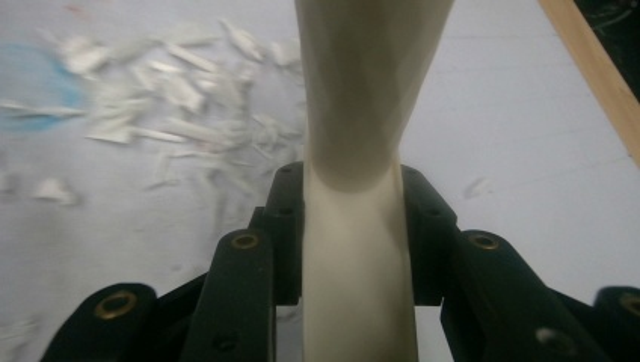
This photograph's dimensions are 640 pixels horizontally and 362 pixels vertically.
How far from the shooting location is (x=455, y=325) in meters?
0.071

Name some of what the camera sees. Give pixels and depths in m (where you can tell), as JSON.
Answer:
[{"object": "scraps", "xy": [172, 97], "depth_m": 0.162}, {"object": "handle", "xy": [363, 151]}]

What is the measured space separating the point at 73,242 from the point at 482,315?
149 mm

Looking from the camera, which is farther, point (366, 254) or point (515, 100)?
point (515, 100)

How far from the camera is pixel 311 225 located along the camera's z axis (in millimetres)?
88

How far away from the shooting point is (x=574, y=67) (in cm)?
27.9

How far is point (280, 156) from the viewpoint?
0.562 ft

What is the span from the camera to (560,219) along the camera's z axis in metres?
0.213

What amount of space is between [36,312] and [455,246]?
0.148 metres

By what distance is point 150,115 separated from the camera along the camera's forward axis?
156mm

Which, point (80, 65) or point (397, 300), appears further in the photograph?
point (80, 65)

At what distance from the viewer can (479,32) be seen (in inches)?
10.15

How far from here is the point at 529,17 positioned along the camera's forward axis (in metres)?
0.287

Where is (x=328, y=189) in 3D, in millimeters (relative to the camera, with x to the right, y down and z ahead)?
(3, 2, 95)

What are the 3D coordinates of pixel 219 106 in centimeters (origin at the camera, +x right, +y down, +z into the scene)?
(-5.1, -3.9, 16.9)

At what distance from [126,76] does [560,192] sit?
27.3 centimetres

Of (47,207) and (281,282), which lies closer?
(281,282)

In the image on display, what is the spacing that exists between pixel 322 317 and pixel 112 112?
140 millimetres
